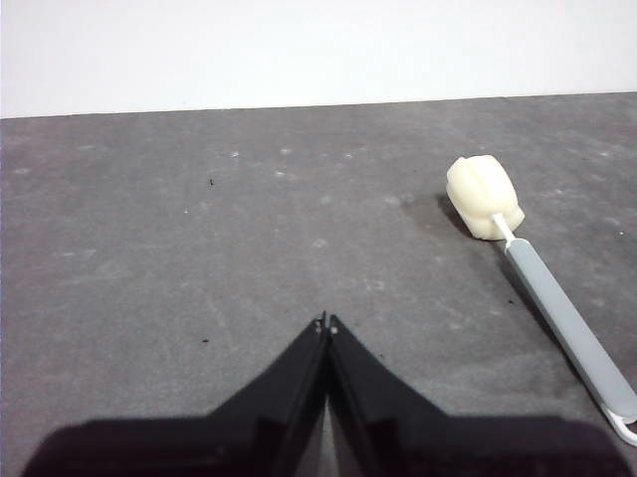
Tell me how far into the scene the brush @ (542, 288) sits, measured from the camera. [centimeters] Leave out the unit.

31.5

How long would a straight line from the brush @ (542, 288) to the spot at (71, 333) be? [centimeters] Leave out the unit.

31.9

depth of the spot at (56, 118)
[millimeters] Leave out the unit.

673

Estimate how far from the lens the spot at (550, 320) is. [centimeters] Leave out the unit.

30.0

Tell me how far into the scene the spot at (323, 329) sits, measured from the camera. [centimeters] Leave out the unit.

11.8

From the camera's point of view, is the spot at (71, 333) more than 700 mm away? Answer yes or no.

No.

